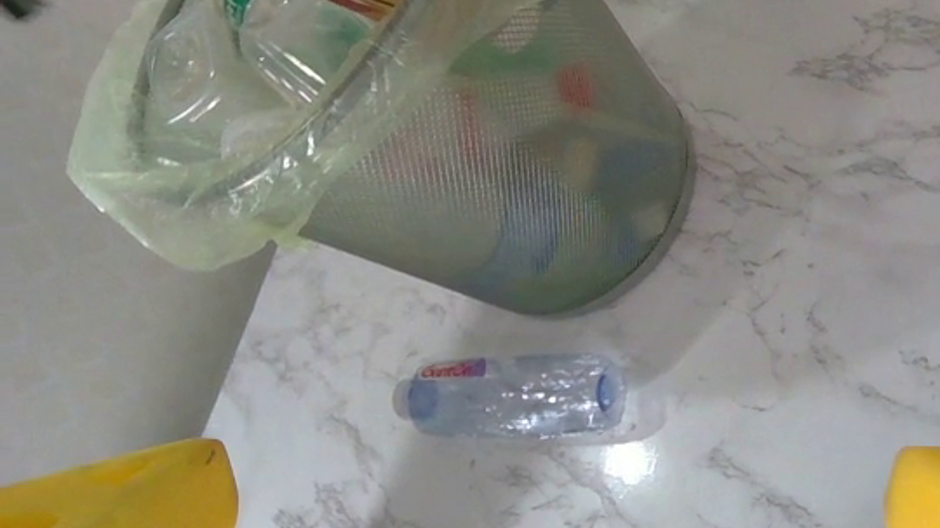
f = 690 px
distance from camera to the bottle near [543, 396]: 44.7cm
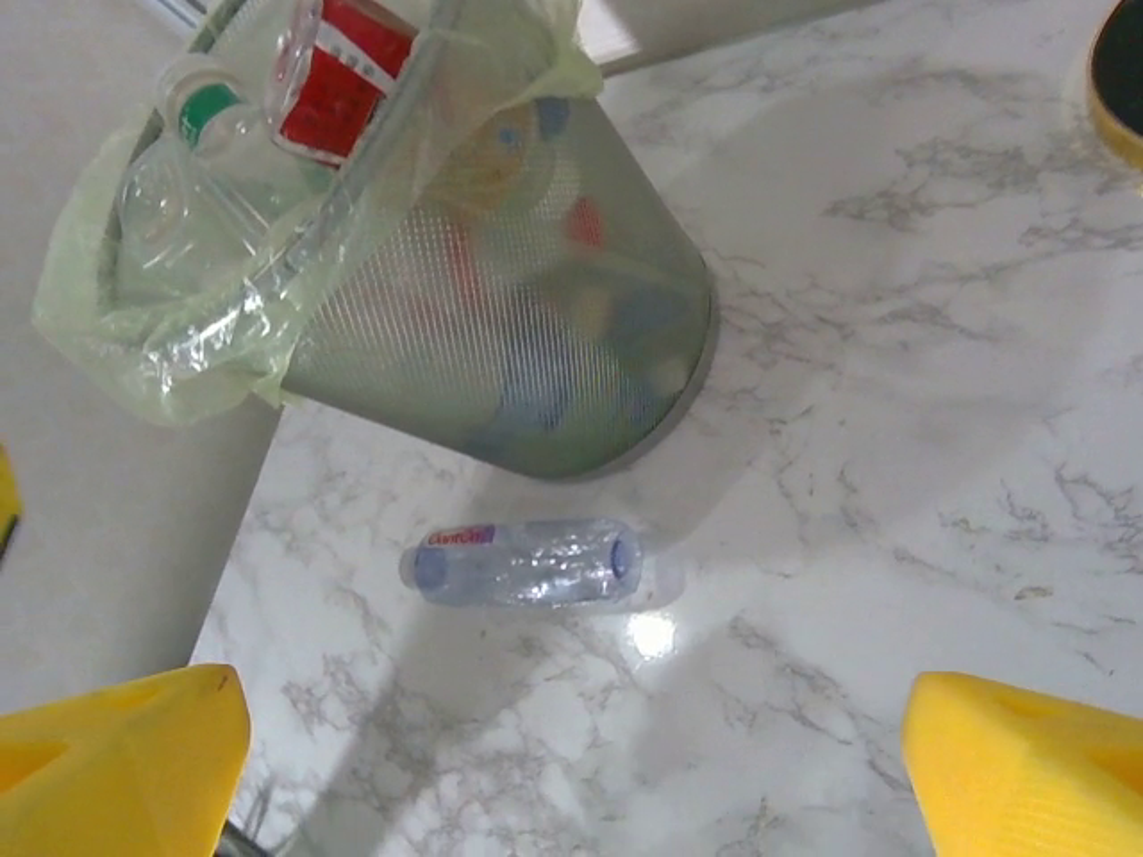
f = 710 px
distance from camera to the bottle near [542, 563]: 43.9cm
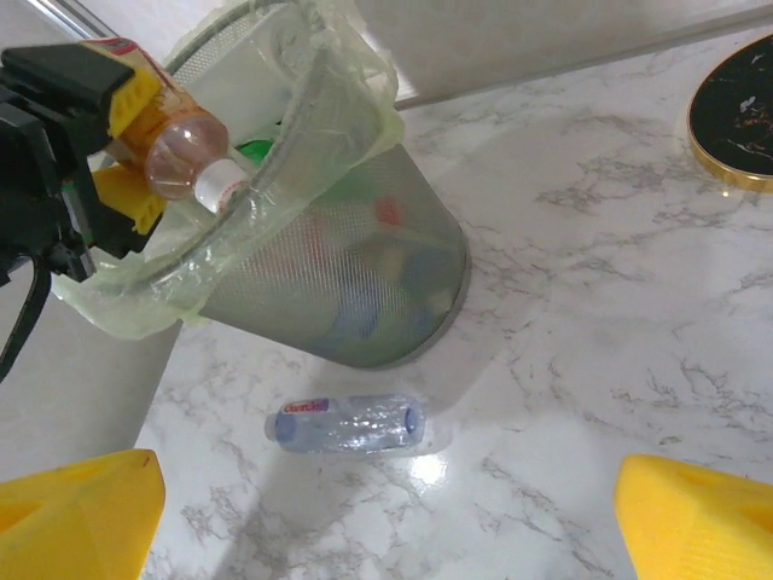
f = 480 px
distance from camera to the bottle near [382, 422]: 44.6cm
